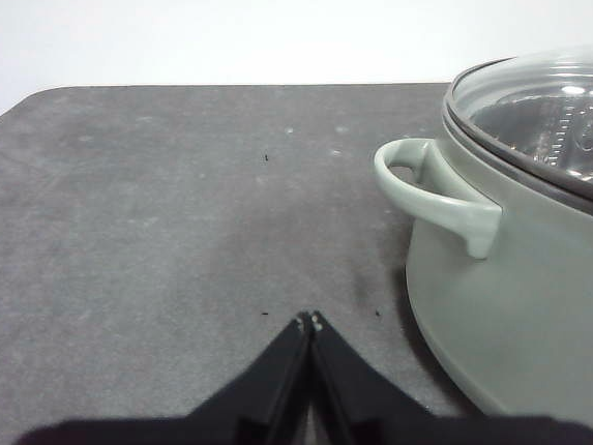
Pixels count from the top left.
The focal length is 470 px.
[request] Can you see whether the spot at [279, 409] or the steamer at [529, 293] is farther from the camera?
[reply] steamer at [529, 293]
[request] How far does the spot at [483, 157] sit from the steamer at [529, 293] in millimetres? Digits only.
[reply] 56
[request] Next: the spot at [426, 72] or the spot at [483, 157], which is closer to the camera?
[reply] spot at [483, 157]
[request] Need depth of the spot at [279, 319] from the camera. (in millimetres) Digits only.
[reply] 305
